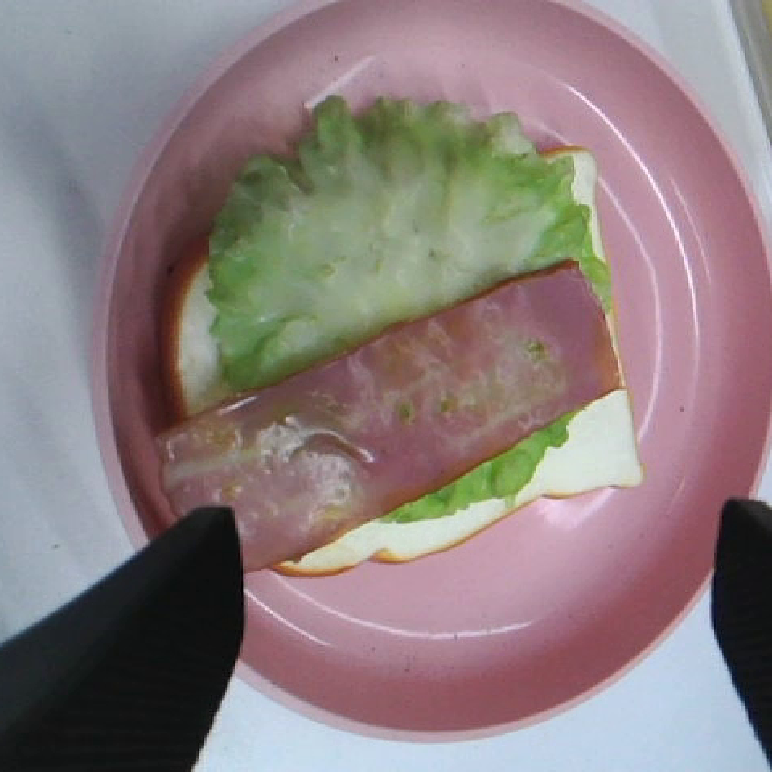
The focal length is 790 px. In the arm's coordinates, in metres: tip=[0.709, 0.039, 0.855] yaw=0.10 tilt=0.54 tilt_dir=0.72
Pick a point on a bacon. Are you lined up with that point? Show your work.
Bacon: at (390, 412)
Spot straight below the gripper: (316, 458)
Error right in the image ≈ 0.019 m
Error up in the image ≈ 0.010 m
Image right, in the arm's axes = (cos(yaw), sin(yaw)) = (cos(0.10), sin(0.10)) = (0.995, 0.100)
Image up, in the arm's axes = (-sin(yaw), cos(yaw)) = (-0.100, 0.995)
Move = error right × image right + error up × image up = 0.019 × (0.995, 0.100) + 0.010 × (-0.100, 0.995) = (0.018, 0.012) m
New position = tip + move = (0.709, 0.039) + (0.018, 0.012) = (0.727, 0.051) m
Distance to move = √(0.018² + 0.012²) = 0.022 m
Lined up (within 0.02 m)? 0.022 ≥ 0.02, so no
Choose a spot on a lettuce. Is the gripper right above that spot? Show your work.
Lettuce: at (375, 225)
Spot straight below the gripper: (316, 458)
Error right in the image ≈ 0.017 m
Error up in the image ≈ 0.059 m
Image right, in the arm's axes = (cos(yaw), sin(yaw)) = (cos(0.10), sin(0.10)) = (0.995, 0.100)
Image up, in the arm's axes = (-sin(yaw), cos(yaw)) = (-0.100, 0.995)
Move = error right × image right + error up × image up = 0.017 × (0.995, 0.100) + 0.059 × (-0.100, 0.995) = (0.011, 0.060) m
New position = tip + move = (0.709, 0.039) + (0.011, 0.060) = (0.720, 0.099) m
Distance to move = √(0.011² + 0.060²) = 0.061 m
Lined up (within 0.02 m)? 0.061 ≥ 0.02, so no
